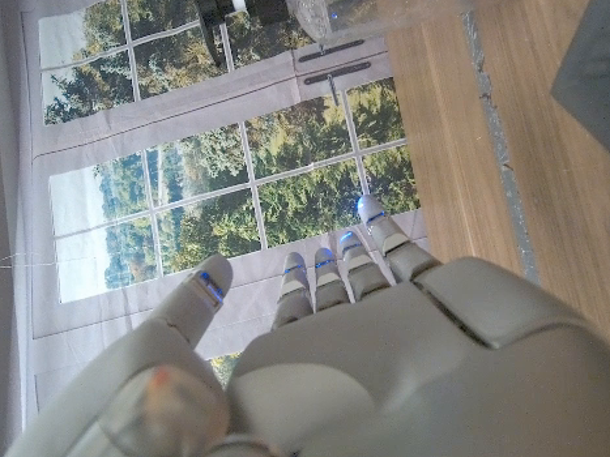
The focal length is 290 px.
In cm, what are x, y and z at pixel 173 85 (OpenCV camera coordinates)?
(-26.1, -26.1, 60.7)

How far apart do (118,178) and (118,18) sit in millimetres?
323

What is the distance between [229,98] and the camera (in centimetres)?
58.3

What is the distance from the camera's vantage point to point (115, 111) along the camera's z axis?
61.7 cm

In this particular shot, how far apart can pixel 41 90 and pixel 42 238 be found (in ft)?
0.948

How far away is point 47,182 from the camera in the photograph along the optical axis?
0.609m

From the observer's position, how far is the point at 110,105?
0.621m

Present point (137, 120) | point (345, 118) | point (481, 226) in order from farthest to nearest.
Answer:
point (137, 120) → point (345, 118) → point (481, 226)

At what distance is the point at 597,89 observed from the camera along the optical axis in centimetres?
9.5

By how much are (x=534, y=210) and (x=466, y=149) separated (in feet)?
0.360

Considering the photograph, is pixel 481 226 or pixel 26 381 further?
pixel 26 381

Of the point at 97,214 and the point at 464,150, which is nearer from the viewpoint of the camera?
the point at 464,150

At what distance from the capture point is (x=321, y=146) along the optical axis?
543 millimetres

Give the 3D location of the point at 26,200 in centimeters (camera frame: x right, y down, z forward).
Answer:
(-54.4, -5.0, 60.7)

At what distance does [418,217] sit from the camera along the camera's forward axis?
50.4 centimetres

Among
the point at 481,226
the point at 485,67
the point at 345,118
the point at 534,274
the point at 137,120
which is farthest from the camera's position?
the point at 137,120

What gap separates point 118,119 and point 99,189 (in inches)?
5.33

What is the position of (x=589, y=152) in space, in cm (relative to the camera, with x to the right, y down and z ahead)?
(16.3, -4.0, 16.0)

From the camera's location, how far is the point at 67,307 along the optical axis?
1.839ft

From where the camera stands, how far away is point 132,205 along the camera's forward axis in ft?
1.893

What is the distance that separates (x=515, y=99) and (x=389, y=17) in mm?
112

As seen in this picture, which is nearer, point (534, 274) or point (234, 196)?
point (534, 274)

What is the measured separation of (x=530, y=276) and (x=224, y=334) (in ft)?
1.486
